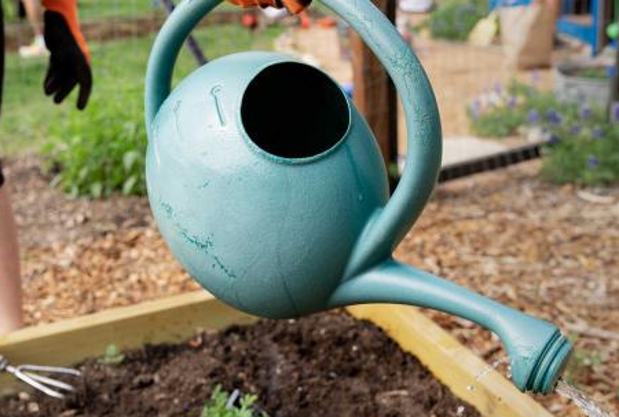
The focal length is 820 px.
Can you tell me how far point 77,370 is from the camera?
1.81 m

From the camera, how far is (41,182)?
11.6 feet

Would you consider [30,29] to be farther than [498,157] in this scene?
Yes

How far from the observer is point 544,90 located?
5218 mm

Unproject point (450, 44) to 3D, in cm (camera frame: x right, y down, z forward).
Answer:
(127, -148, 739)

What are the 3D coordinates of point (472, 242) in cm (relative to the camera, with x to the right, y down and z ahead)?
(59, 13, 295)

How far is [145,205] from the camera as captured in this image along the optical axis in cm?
329

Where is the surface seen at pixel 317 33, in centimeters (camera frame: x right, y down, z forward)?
(7, -170, 801)

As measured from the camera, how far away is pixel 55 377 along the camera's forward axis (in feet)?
5.89

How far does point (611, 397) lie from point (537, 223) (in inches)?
47.9

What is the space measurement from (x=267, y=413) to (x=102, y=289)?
1189mm

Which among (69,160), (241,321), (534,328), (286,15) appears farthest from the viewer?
(286,15)

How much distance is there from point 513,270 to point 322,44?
4.93m

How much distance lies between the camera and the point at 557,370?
0.98m

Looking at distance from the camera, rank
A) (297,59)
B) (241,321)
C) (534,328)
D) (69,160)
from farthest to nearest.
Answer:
(69,160), (241,321), (297,59), (534,328)

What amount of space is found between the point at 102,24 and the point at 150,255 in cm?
543

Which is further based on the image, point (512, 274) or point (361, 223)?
point (512, 274)

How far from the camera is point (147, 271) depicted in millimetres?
2792

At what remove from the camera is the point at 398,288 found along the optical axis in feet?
3.49

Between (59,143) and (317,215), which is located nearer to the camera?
(317,215)

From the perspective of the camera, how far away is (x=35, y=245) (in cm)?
299

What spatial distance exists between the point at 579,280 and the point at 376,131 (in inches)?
35.6

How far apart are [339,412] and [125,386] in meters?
0.47
